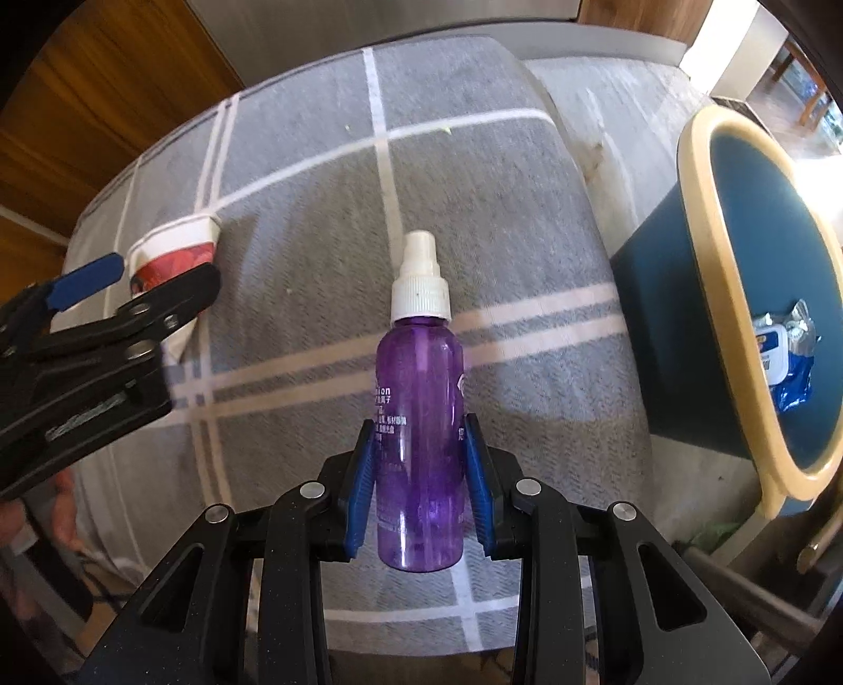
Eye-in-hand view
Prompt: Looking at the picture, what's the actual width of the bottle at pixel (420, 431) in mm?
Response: Approx. 29 millimetres

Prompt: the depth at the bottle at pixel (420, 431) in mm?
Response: Approx. 100 millimetres

